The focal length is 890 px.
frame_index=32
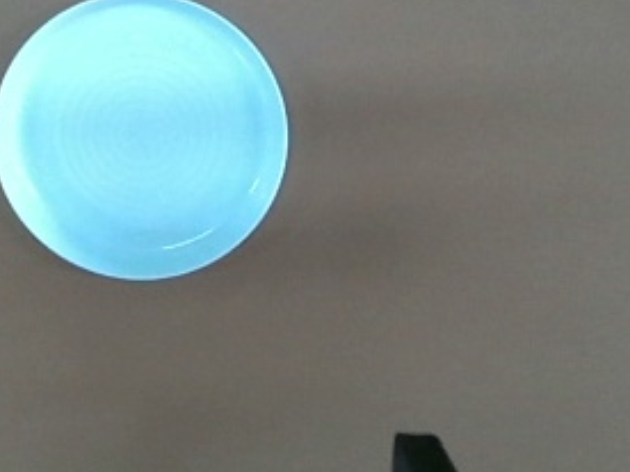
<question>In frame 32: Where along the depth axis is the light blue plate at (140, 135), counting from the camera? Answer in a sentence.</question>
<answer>The light blue plate at (140, 135) sits 55.2 centimetres from the camera.</answer>
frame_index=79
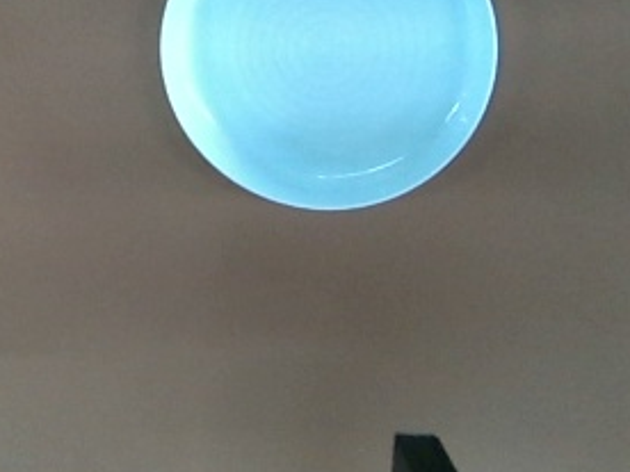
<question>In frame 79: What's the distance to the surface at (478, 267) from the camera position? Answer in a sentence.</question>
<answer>The z-distance from the camera to the surface at (478, 267) is 55.3 centimetres.</answer>
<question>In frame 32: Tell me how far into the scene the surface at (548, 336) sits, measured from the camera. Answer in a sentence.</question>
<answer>Seen from the camera, the surface at (548, 336) lies at a depth of 63.7 centimetres.</answer>
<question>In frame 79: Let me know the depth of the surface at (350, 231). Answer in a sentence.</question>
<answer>The surface at (350, 231) is at a depth of 54.8 centimetres.</answer>
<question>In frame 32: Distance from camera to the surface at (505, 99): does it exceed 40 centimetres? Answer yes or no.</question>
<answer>yes</answer>
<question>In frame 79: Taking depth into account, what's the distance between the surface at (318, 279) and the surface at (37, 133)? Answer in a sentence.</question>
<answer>The 3D distance between the surface at (318, 279) and the surface at (37, 133) comes to 19.8 centimetres.</answer>
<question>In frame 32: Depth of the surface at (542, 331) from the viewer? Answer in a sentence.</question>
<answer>The distance between the lens and the surface at (542, 331) is 63.5 centimetres.</answer>
